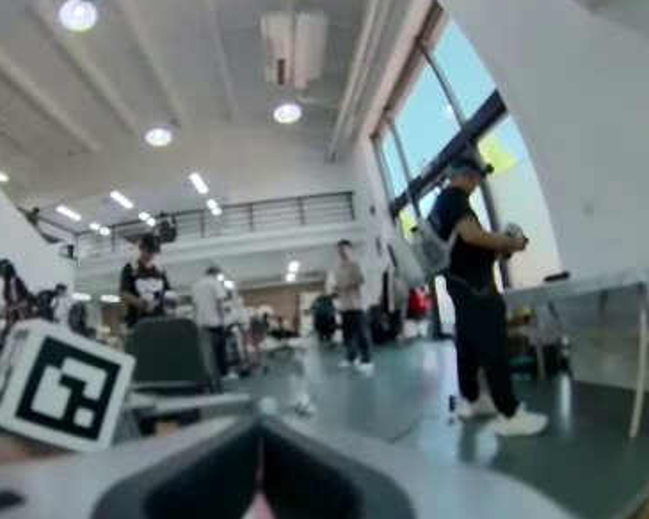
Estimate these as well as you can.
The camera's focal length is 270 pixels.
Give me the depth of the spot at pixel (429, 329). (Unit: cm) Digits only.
427.0
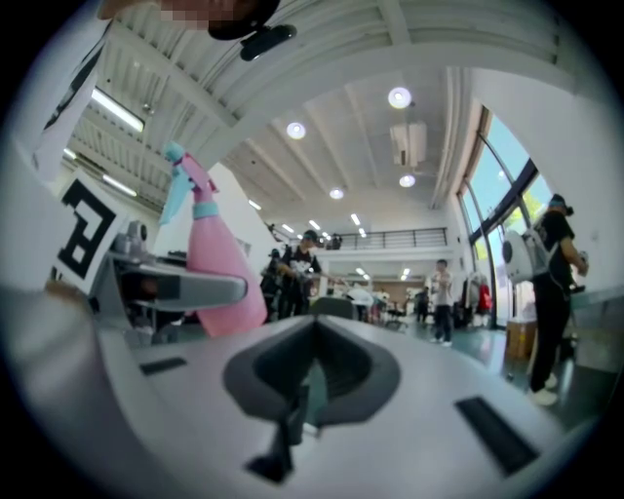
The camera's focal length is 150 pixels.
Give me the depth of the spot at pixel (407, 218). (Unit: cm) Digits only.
541.9
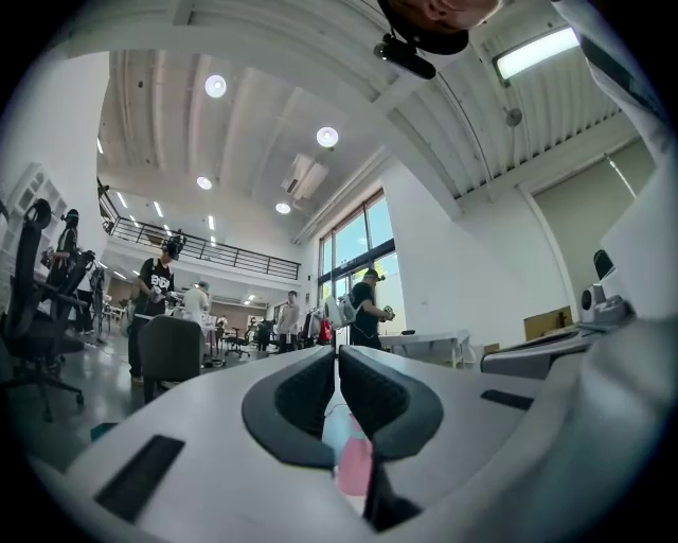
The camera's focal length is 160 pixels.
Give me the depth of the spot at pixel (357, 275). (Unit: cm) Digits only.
423.3
